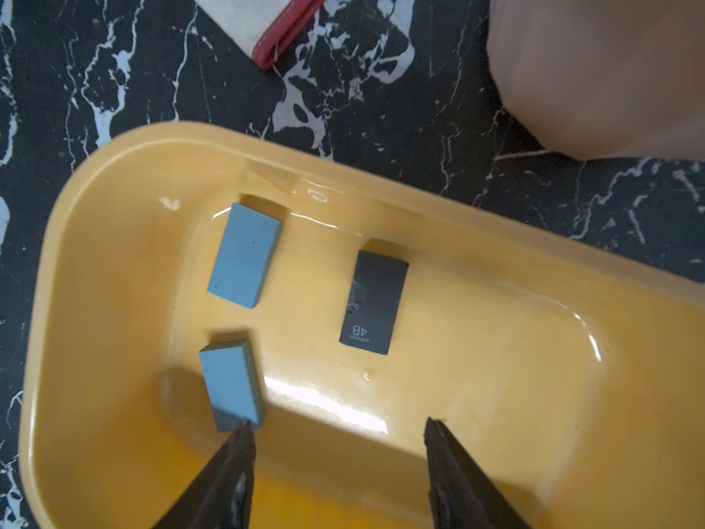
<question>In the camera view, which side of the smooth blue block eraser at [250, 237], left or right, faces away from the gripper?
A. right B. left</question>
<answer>B</answer>
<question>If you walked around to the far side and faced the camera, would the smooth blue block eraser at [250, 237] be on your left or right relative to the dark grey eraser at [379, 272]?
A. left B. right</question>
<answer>B</answer>
